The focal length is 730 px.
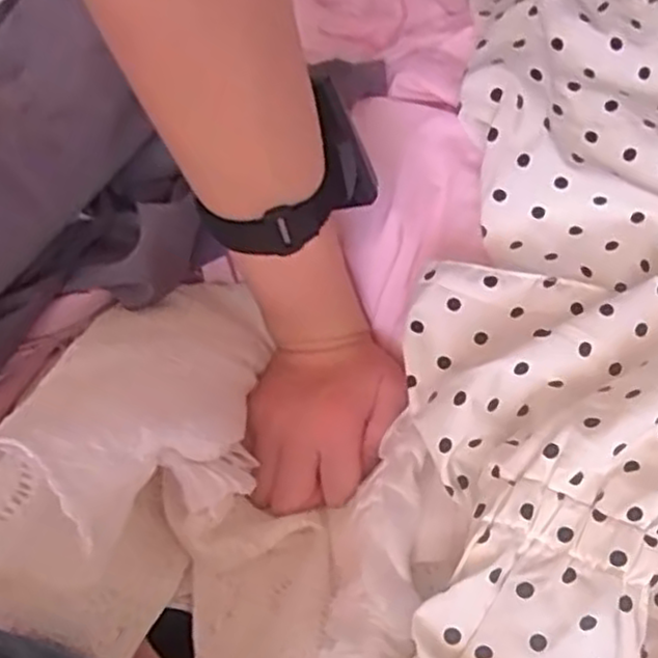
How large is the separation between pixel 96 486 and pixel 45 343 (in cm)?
15.8

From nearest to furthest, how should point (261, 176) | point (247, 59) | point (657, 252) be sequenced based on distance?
point (247, 59) → point (261, 176) → point (657, 252)

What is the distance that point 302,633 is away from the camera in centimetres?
34.6

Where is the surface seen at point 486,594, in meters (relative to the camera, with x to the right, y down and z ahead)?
(0.071, 0.121, 0.310)

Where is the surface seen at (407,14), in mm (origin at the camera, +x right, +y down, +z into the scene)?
(65, -219, 576)

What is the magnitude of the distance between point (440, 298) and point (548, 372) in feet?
0.268

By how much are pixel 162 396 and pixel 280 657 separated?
0.135 m

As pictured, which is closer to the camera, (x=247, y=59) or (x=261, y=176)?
(x=247, y=59)

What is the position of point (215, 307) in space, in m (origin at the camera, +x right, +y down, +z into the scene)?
(-0.062, -0.007, 0.480)

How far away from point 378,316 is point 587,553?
0.222 metres

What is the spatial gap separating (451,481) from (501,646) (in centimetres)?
9.3

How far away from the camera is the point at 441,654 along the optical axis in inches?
12.13

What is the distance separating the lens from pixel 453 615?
31.2cm

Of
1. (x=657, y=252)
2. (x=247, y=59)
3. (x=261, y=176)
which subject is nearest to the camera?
(x=247, y=59)

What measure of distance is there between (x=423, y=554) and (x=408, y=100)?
1.010 feet

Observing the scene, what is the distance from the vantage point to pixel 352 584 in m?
0.355

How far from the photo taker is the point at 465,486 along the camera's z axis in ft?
1.212

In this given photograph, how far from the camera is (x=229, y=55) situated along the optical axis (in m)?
0.331

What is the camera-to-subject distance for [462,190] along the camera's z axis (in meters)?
0.478

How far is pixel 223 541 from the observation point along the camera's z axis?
37.5 centimetres

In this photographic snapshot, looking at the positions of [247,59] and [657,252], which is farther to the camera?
[657,252]

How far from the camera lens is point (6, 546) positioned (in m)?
0.318

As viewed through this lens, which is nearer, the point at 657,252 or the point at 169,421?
the point at 169,421
